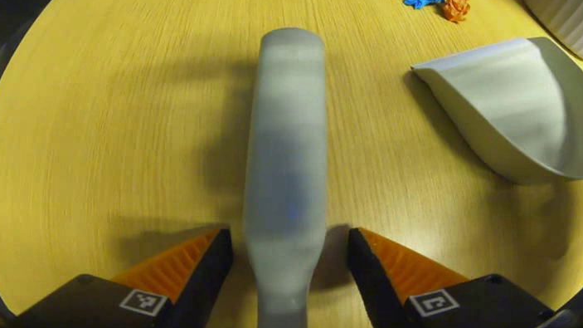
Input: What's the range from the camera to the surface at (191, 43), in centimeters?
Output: approx. 18.5 centimeters
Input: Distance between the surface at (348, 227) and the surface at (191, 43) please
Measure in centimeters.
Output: approx. 19.4 centimeters
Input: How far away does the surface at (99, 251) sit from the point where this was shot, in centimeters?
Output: approx. 14.2 centimeters
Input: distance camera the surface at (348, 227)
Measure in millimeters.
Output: approx. 150 millimeters
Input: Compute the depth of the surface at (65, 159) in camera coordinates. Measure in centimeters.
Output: approx. 15.9 centimeters
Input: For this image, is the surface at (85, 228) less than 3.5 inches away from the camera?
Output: nope
